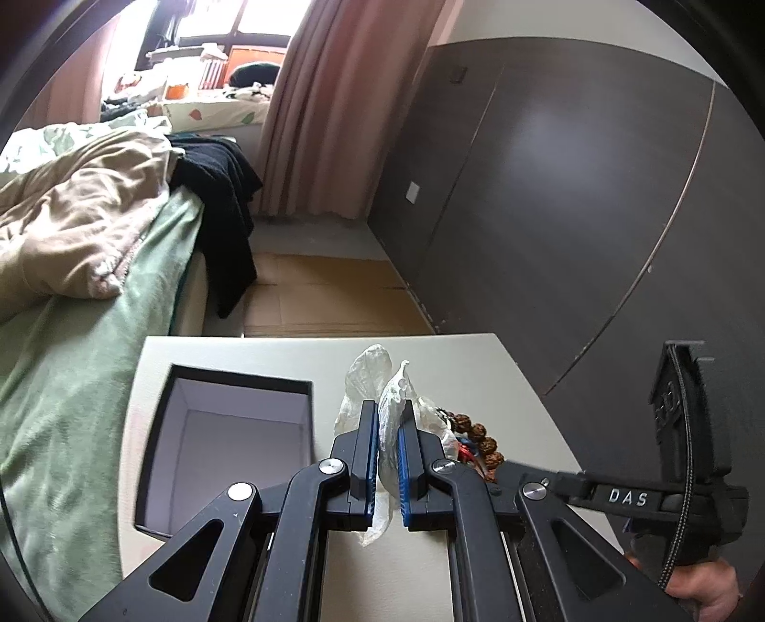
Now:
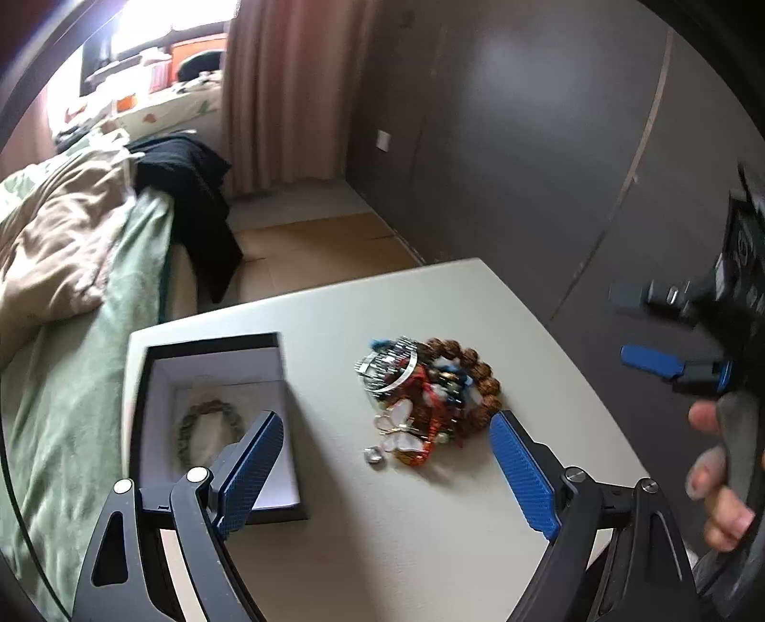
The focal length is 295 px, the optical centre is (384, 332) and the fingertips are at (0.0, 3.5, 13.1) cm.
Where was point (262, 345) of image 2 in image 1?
[292, 390]
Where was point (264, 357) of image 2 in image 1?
[291, 402]
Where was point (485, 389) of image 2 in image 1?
[490, 463]
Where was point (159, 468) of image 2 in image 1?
[167, 487]
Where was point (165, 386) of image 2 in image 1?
[181, 406]
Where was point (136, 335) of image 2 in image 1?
[152, 341]
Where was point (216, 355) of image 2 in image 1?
[242, 389]
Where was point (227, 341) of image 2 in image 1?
[257, 380]
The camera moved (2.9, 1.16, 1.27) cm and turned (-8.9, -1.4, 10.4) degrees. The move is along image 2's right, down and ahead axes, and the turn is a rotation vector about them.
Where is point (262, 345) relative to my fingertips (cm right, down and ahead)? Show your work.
Same point in image 1: (292, 390)
Lens distortion: too large to triangulate
Depth ≈ 18.5 cm
Right of the camera ≈ -8.2 cm
Down from the camera ≈ 0.9 cm
Offset = (right, down, depth) − fingertips = (-8.2, 0.9, 18.5) − (0.0, 3.5, 13.1) = (-8.2, -2.6, 5.4) cm
If I closed now, would that point be between the fingertips? no
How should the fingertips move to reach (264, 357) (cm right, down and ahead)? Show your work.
Same point in image 1: (291, 402)
Lens distortion: too large to triangulate
Depth ≈ 19.3 cm
Right of the camera ≈ -8.4 cm
Down from the camera ≈ 1.8 cm
Offset = (right, down, depth) − fingertips = (-8.4, 1.8, 19.3) − (0.0, 3.5, 13.1) = (-8.4, -1.7, 6.2) cm
If I closed now, would that point be between the fingertips? no
